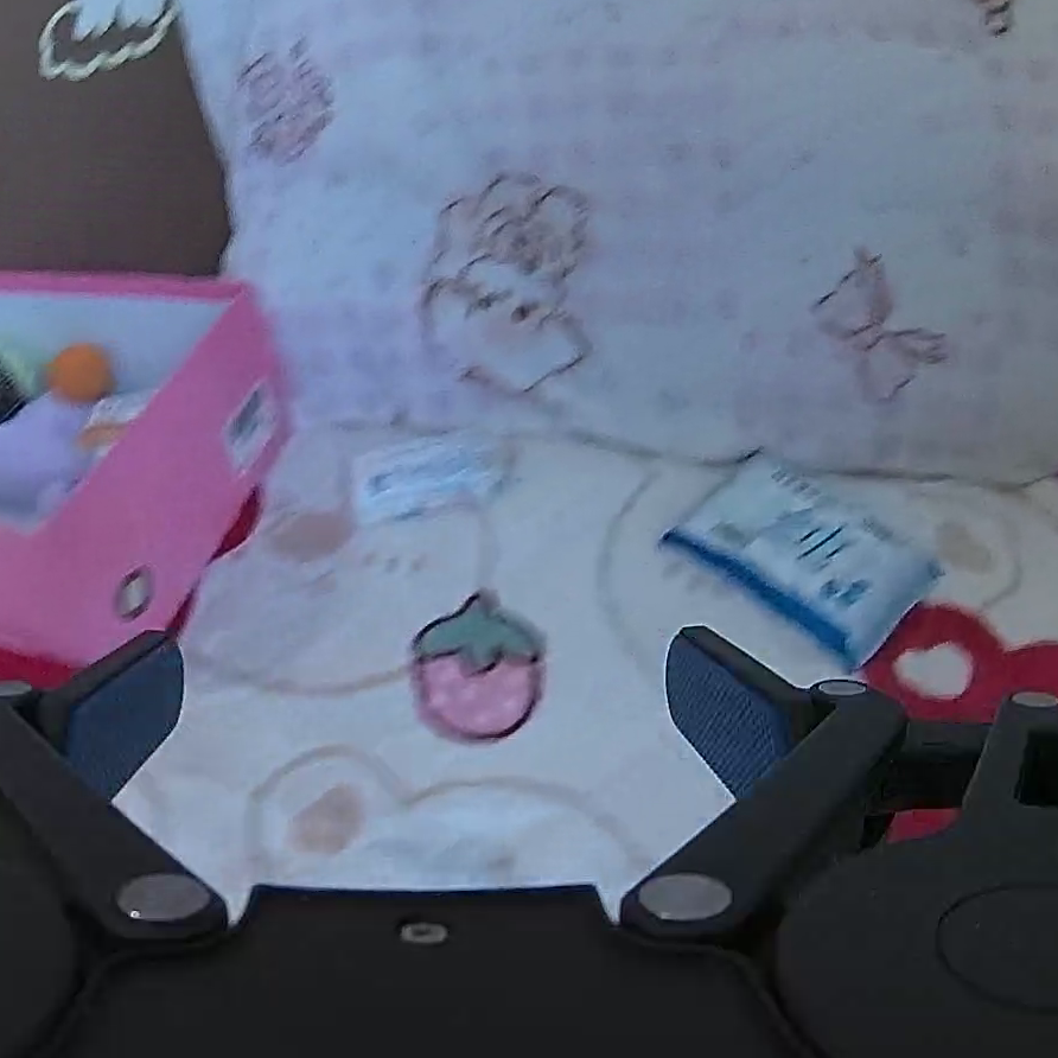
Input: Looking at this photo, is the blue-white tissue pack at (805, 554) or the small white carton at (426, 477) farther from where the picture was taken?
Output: The small white carton
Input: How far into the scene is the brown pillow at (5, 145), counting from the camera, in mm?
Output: Approx. 664 millimeters
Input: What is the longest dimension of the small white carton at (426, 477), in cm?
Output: Approx. 8.6 centimeters
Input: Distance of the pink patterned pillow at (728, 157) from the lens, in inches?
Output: Approx. 16.9 inches
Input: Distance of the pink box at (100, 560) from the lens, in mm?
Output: Approx. 391 millimeters
